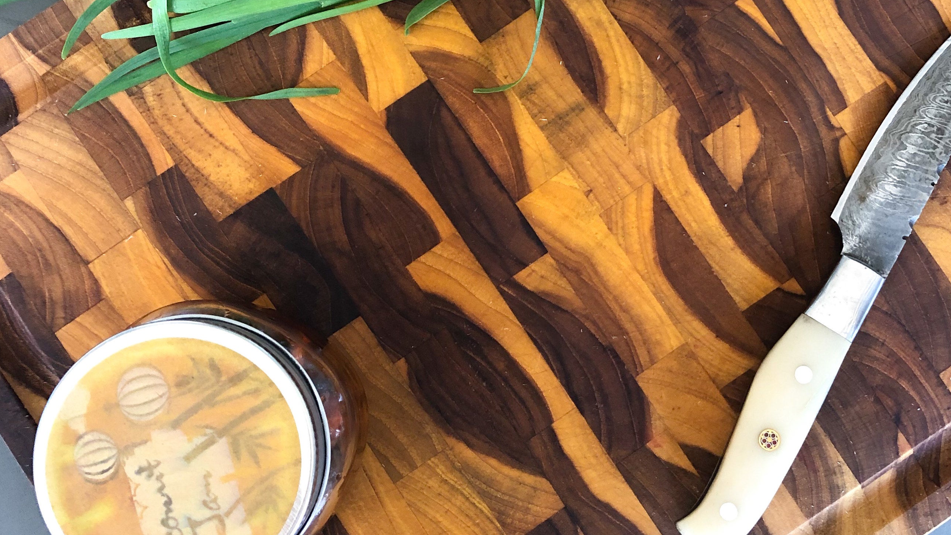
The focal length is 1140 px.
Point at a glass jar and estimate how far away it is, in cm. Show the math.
Position in the image: (194, 453)
Edge pixels: (49, 527), (353, 379)
Apparent size = √((353 - 49)² + (527 - 379)²) = 338 px
Actual size ≈ 10.0 cm
Depth = focal length · actual size / apparent size = 1140 · 10.0 / 338 = 33.7 cm
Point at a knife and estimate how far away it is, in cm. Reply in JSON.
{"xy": [850, 283], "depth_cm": 37.3}
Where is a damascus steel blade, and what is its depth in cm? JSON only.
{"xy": [915, 145], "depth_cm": 37.9}
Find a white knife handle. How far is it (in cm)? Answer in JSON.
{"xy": [780, 411], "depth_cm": 37.2}
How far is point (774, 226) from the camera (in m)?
0.391
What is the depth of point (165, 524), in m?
0.336
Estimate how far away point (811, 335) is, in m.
0.374
